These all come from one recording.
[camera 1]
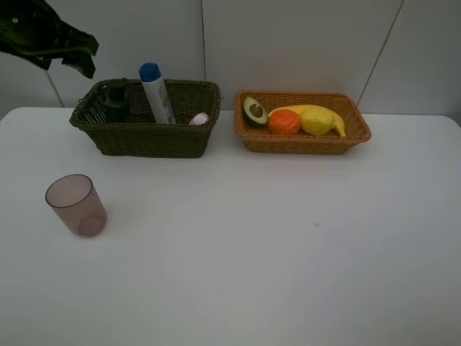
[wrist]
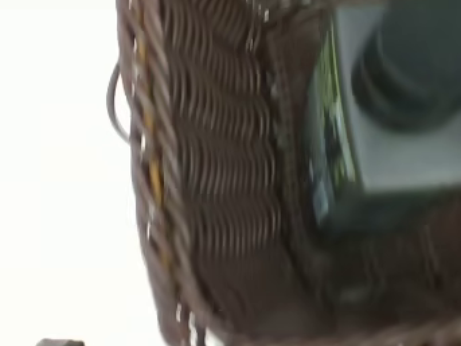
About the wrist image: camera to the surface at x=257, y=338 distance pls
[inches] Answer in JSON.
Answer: {"estimate_in": 9.3}
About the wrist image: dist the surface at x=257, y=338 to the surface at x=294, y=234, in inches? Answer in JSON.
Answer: {"estimate_in": 3.7}
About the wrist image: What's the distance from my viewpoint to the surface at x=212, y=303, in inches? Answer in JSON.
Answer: {"estimate_in": 9.6}
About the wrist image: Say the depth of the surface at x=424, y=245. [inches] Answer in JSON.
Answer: {"estimate_in": 12.4}
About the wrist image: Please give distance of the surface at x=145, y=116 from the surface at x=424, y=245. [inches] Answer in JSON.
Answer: {"estimate_in": 5.1}
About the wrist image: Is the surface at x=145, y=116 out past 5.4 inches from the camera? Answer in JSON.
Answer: {"estimate": true}
